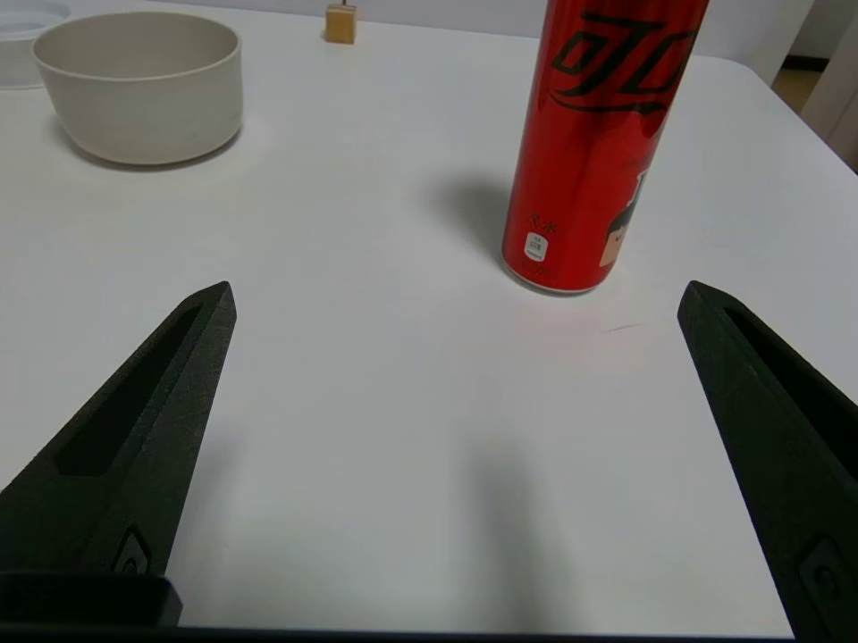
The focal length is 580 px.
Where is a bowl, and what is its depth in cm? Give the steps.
Pixel: (124, 114)
Opposite edges: (48, 92), (241, 84)
Span in pixels = √((241 - 48)² + (92 - 84)²) = 193 px
True span ≈ 10.2 cm
Distance from the camera = focal length · true span / span in pixels = 580 · 10.2 / 193 = 30.7 cm
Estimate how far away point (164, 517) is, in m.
0.090
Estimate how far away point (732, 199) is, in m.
0.371
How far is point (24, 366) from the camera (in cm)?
22.3
